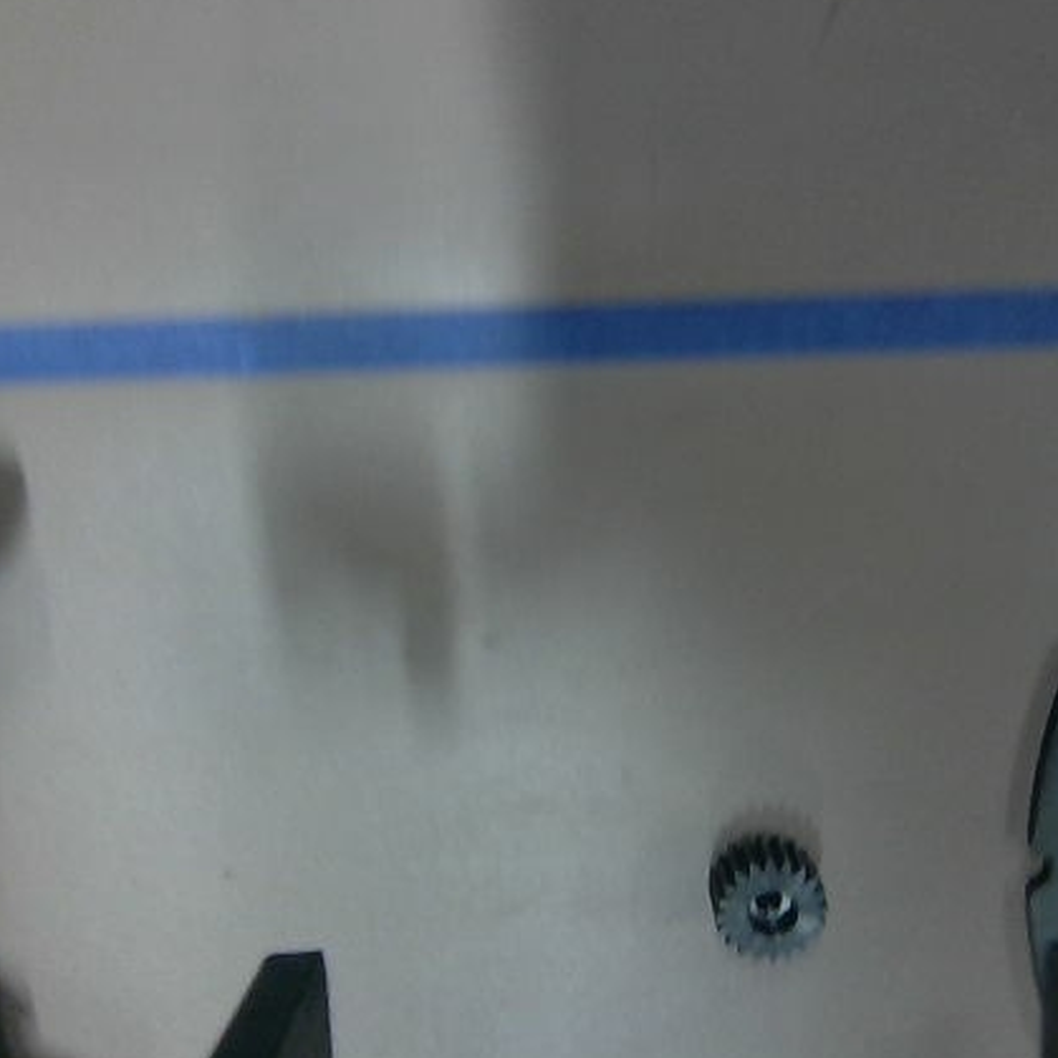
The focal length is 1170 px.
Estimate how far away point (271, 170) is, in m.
0.193
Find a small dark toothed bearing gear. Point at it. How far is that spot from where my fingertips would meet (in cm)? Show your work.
Where the fingertips would meet: at (678, 972), depth: about 16.0 cm
Small dark toothed bearing gear: at (768, 900), depth: about 22.7 cm
Ahead = object depth - fingertip depth = 22.7 - 16.0 = 6.7 cm
Right of the fingertips: about 2.3 cm
Down from the fingertips: about 1.0 cm
Distance = sqrt(ahead^2 + right^2 + down^2) = sqrt(6.7^2 + 2.3^2 + 1.0^2) = 7.2 cm
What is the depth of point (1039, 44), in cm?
19.0
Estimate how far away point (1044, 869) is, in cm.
23.0
